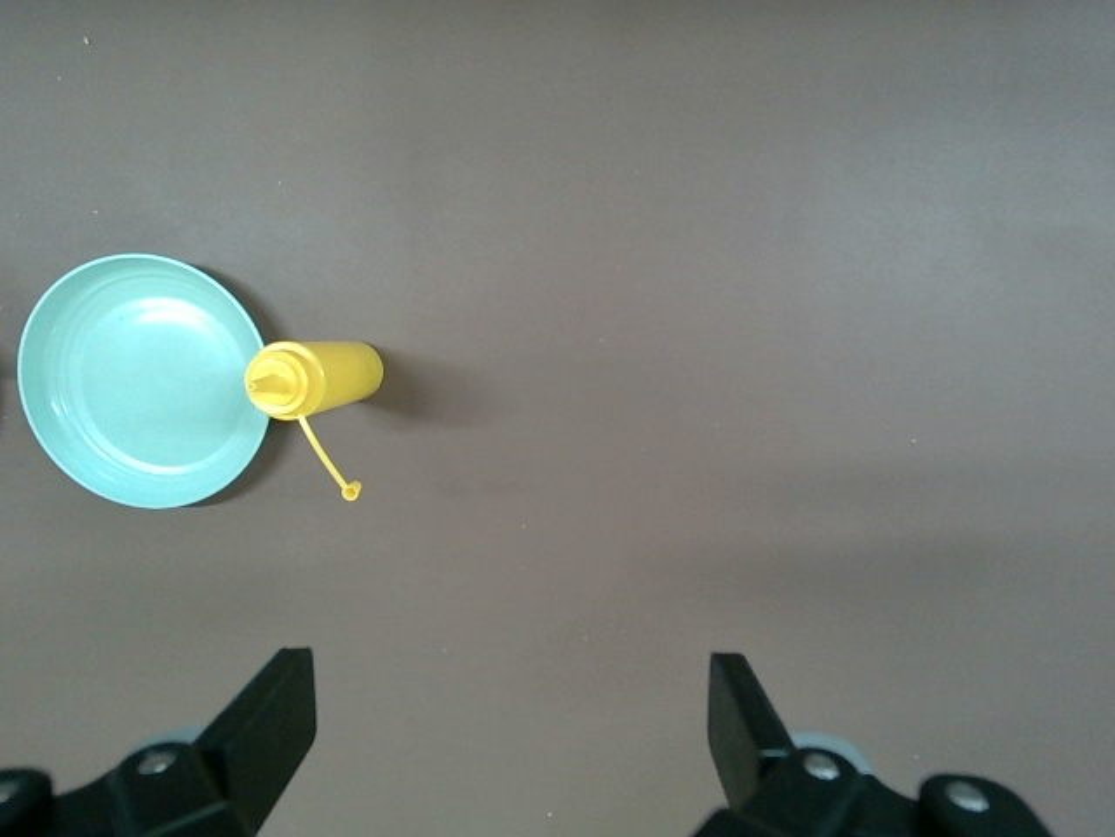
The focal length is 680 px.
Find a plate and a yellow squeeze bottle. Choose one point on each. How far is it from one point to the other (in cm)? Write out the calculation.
Plate: at (136, 347), depth ~ 53.3 cm
Yellow squeeze bottle: at (297, 382), depth ~ 39.3 cm
Offset in the image plane ~ 18.8 cm
Depth offset = 53.3 - 39.3 = 14.0 cm
Straight-line distance = sqrt(offset in the image plane**2 + depth offset**2) = sqrt(18.8**2 + 14.0**2) = 23.4 cm
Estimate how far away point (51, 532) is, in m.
0.562
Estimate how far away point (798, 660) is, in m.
0.570
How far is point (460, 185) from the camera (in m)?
0.520
